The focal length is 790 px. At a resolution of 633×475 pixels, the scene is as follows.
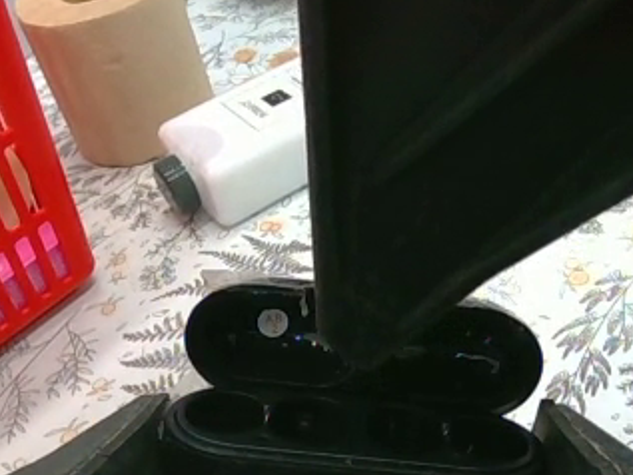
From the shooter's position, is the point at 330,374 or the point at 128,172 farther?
the point at 128,172

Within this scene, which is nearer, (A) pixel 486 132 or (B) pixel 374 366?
(A) pixel 486 132

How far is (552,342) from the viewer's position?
1.255ft

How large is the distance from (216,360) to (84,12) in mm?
413

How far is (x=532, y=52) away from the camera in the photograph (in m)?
0.101

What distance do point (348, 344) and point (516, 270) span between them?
31.1 centimetres

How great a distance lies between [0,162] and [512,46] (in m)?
0.340

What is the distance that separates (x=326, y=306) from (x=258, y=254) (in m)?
0.347

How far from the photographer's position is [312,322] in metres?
0.141

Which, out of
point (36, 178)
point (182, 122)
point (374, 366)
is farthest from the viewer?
point (182, 122)

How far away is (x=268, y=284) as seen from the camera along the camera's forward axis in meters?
0.142

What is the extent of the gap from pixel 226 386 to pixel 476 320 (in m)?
0.046

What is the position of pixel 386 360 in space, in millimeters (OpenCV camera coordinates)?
(13, 22, 139)

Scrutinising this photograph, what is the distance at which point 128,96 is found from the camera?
1.743 feet

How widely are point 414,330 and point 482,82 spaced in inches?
1.66

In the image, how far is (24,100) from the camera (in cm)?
38.9

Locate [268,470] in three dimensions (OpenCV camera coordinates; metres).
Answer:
(-0.008, 0.038, 0.124)

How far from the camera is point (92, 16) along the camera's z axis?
0.497 metres

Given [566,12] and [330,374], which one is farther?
[330,374]

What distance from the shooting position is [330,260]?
121 mm

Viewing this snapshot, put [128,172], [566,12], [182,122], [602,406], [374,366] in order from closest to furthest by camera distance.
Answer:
[566,12] < [374,366] < [602,406] < [182,122] < [128,172]

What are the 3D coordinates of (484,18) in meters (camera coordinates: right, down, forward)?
(0.021, -0.027, 0.101)

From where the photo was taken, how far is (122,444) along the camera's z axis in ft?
0.384
